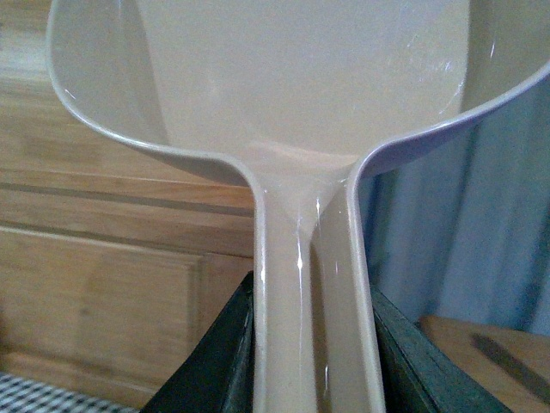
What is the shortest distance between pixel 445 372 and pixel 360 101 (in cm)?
14.1

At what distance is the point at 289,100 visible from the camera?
7.15 inches

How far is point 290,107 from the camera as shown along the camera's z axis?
0.593 ft

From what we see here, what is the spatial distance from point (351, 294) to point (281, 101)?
0.429 feet

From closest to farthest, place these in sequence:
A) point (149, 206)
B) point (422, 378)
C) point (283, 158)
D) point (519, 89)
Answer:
point (422, 378) < point (519, 89) < point (283, 158) < point (149, 206)

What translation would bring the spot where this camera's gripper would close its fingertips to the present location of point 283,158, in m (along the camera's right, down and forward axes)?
(-0.005, -0.047, 0.069)

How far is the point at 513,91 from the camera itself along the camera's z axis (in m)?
0.09

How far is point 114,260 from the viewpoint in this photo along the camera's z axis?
49.2 cm

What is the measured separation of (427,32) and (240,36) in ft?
0.33

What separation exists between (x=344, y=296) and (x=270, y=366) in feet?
0.08

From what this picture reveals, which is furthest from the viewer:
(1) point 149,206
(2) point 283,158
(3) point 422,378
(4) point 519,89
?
(1) point 149,206

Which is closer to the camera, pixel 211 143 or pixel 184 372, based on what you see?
pixel 184 372

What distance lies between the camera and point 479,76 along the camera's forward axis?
162 mm

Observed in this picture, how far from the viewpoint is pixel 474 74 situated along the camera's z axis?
0.542 feet

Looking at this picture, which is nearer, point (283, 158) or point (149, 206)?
point (283, 158)

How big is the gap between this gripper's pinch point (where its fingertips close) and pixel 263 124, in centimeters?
10.6

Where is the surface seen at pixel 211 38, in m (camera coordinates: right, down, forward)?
(-0.036, -0.099, 0.195)

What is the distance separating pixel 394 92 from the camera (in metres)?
0.17

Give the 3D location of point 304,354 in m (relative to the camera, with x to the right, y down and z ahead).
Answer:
(0.007, 0.036, 0.085)

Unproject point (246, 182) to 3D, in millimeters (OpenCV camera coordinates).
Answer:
(-9, -9, 103)

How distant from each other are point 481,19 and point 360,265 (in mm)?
161

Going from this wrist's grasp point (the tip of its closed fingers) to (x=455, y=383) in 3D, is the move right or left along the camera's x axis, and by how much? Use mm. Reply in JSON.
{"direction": "right", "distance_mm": 24}

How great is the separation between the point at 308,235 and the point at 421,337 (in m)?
0.04

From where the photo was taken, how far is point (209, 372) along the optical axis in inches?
2.54

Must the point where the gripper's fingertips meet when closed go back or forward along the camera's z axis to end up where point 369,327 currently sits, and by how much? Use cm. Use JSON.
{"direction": "back", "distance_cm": 2.9}

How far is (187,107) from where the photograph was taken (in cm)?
19.0

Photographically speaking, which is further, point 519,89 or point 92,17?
point 92,17
